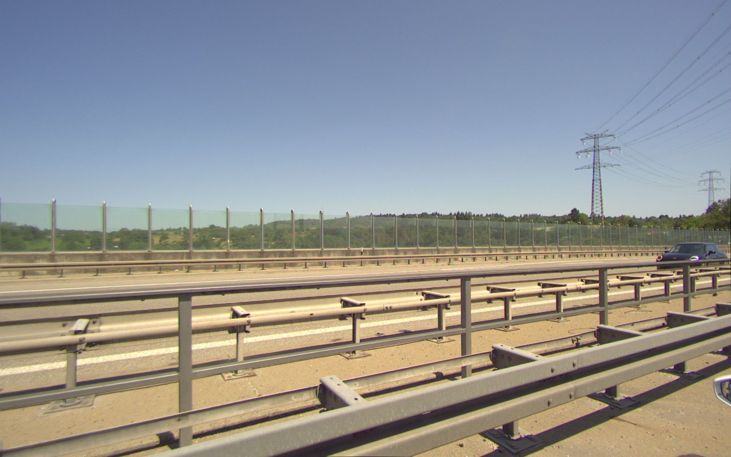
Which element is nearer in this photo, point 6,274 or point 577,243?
point 6,274

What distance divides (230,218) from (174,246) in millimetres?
3380

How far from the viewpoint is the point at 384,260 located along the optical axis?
89.9ft

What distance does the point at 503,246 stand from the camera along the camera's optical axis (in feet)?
112

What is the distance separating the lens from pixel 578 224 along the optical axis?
133 ft

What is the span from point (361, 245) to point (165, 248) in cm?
1231

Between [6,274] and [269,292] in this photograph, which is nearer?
[269,292]

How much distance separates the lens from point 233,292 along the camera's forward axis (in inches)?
431

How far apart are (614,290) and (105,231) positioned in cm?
2213

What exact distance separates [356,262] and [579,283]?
1920 cm

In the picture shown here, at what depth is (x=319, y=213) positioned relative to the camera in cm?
2534

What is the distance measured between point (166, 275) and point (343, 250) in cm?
1136

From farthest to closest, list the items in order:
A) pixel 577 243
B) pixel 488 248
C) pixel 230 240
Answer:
pixel 577 243 → pixel 488 248 → pixel 230 240

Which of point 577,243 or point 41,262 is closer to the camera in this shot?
point 41,262

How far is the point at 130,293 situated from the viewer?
10871 mm

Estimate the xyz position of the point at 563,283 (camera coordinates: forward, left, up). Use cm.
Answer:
(642, -335, -87)

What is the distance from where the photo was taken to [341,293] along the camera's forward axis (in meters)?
10.4

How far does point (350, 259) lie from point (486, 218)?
46.2 ft

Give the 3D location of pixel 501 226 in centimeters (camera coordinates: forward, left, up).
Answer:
(3422, -1216, 46)

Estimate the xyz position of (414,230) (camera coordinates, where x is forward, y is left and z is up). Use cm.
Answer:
(2912, -361, 2)

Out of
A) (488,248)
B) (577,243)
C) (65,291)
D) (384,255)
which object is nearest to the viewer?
(65,291)

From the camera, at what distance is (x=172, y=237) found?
2063 centimetres

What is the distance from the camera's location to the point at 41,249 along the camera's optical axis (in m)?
17.8
